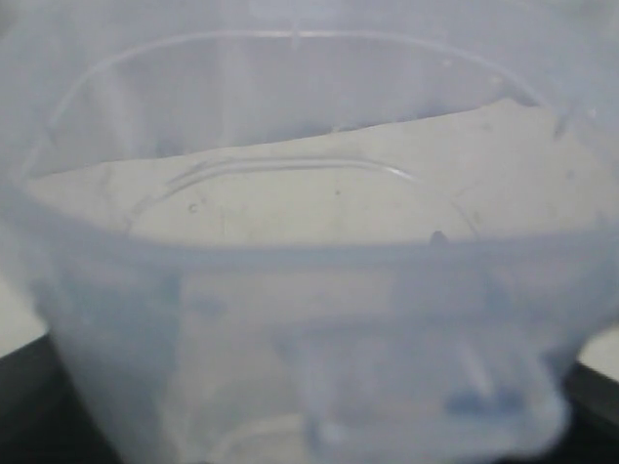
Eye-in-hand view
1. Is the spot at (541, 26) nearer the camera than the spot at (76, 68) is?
No
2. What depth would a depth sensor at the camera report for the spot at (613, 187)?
~17.4 inches
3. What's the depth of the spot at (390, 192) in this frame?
~16.1 inches
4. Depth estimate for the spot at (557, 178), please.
~17.7 inches
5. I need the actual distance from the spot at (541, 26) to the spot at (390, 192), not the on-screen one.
~12.9 inches
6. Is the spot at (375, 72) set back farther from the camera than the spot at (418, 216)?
Yes
